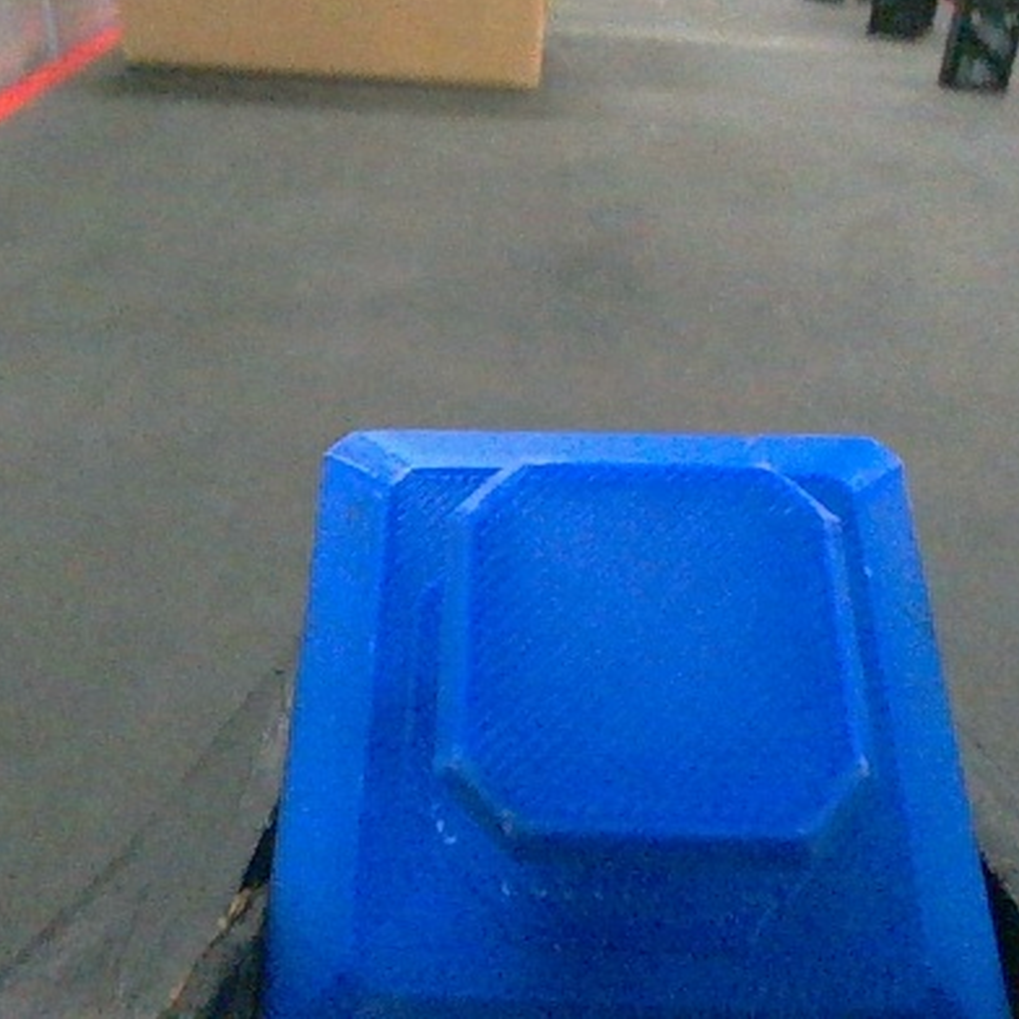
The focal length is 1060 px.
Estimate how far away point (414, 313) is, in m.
0.660
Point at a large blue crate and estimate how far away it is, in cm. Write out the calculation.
Pixel: (625, 752)
Opposite edges: (295, 725), (950, 725)
Span in the image = 950 - 295 = 655 px
True span ≈ 4.3 cm
Depth = focal length * true span / span in the image = 1060 * 4.3 / 655 = 7.0 cm
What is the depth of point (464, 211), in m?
0.820
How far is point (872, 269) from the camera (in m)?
0.762
